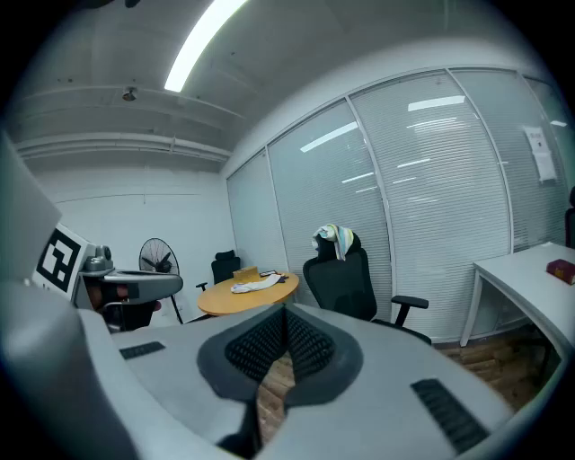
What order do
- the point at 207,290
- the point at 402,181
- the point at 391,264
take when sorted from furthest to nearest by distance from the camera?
the point at 207,290 > the point at 391,264 > the point at 402,181

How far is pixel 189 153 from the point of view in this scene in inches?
64.69

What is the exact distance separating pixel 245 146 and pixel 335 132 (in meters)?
1.405

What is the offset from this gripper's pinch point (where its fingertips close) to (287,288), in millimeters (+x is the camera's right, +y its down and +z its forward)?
(8, 410, 919)

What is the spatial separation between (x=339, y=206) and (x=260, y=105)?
6.342 ft

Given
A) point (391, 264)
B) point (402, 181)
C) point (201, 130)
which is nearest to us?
point (402, 181)

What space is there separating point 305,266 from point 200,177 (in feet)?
7.918

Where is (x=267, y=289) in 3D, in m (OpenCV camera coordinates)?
(-0.171, 0.495, 1.072)

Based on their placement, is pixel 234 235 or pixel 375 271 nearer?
pixel 375 271

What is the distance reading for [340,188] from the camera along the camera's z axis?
1107 mm

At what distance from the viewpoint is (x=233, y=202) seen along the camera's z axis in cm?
215.1

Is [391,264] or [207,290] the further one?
[207,290]

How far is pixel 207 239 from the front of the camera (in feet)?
6.624

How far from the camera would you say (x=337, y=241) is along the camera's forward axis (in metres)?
0.772

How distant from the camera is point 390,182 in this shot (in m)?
0.848

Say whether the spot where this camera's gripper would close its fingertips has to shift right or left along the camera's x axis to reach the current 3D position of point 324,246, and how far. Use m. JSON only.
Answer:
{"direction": "right", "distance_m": 0.219}

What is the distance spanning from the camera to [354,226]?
1.061 m

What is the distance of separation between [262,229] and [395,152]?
5.251ft

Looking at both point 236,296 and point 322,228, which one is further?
point 236,296

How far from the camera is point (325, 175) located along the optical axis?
117.7 centimetres

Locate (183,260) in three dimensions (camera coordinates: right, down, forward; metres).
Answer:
(-1.544, 0.454, 1.702)

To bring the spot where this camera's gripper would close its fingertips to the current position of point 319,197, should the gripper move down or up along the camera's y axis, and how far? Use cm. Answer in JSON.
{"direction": "up", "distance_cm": 36.5}

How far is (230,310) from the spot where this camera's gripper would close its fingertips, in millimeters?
893

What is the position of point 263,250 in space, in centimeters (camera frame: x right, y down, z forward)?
(-31.9, 26.2, 176.5)

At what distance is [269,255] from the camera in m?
1.701

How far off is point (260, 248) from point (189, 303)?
140.7cm

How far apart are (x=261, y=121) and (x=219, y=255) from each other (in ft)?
6.981
